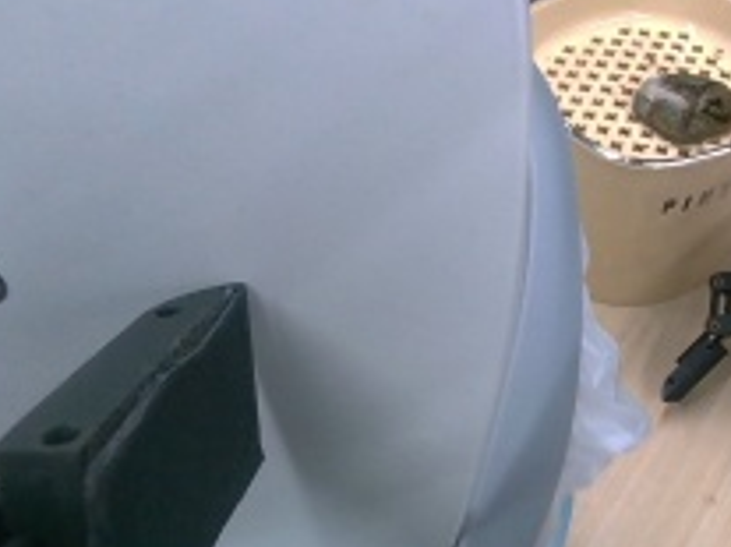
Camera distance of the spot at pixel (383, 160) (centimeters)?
Close to 10.6 cm.
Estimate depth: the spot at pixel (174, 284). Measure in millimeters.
Estimated at 100 mm.
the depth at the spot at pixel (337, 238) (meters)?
Close to 0.112 m.
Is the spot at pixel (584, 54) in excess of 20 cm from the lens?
Yes
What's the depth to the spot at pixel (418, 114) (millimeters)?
Looks like 104 mm.
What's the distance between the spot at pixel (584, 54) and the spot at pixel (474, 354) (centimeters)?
It comes to 34.0 cm.
